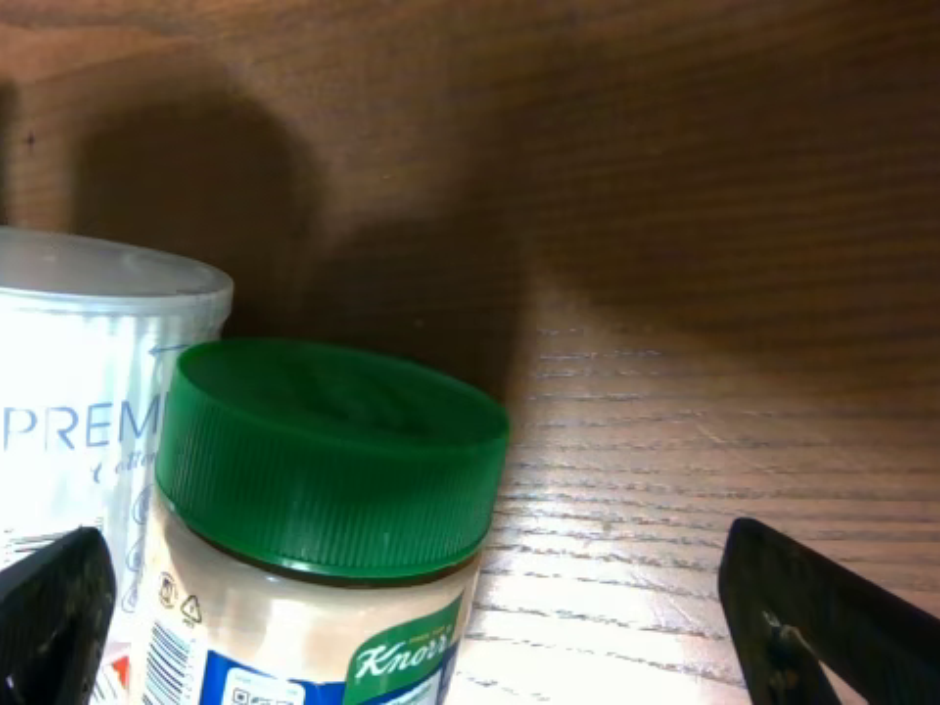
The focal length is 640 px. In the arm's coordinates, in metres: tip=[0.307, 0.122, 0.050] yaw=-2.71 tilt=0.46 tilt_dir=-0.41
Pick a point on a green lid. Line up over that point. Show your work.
Green lid: pixel (329, 463)
Where the gripper would land: (416, 566)
Gap right in the picture: about -0.012 m
Gap up in the picture: about 0.018 m
Picture right, in the arm's axes = (cos(yaw), sin(yaw)) = (cos(-2.71), sin(-2.71)) = (-0.908, -0.418)
Picture up, in the arm's axes = (-sin(yaw), cos(yaw)) = (0.418, -0.908)
Move = gap right * picture right + gap up * picture up = -0.012 * (-0.908, -0.418) + 0.018 * (0.418, -0.908) = (0.018, -0.011) m
New position = tip + move = (0.307, 0.122) + (0.018, -0.011) = (0.325, 0.111) m
Distance to move = sqrt(0.018^2 + (-0.011)^2) = 0.021 m
Lined up already (within 0.02 m)? 0.021 >= 0.02, so no
